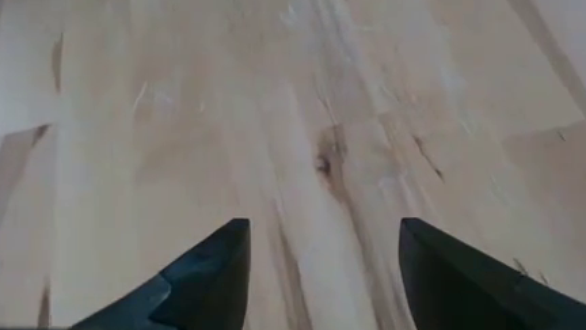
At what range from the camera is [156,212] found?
20.8 cm

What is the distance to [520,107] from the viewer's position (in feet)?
0.700

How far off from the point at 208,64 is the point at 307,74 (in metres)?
0.057

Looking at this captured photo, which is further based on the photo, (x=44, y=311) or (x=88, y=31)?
(x=88, y=31)

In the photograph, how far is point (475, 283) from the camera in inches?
2.86

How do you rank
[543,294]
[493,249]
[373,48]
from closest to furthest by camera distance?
1. [543,294]
2. [493,249]
3. [373,48]

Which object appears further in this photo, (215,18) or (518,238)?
(215,18)

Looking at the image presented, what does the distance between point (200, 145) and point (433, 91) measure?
0.397 feet

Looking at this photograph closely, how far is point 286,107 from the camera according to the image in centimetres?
22.8

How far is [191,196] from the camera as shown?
0.210 meters

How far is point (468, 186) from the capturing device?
197 mm

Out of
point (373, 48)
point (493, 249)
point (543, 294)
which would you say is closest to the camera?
point (543, 294)

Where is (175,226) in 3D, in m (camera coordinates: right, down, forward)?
(-0.055, 0.028, 0.204)

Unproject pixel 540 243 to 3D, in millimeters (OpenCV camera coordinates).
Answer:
(102, 33, 182)

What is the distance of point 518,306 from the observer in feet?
0.213

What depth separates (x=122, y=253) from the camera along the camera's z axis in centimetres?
20.1

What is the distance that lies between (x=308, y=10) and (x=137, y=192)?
0.465 ft

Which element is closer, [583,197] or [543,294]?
[543,294]

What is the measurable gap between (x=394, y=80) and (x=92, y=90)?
168mm

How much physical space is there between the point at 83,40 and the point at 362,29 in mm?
170

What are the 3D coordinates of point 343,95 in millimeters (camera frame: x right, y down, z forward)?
(26, -36, 228)

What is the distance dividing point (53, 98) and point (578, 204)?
273 millimetres

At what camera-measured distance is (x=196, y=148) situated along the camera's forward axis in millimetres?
223
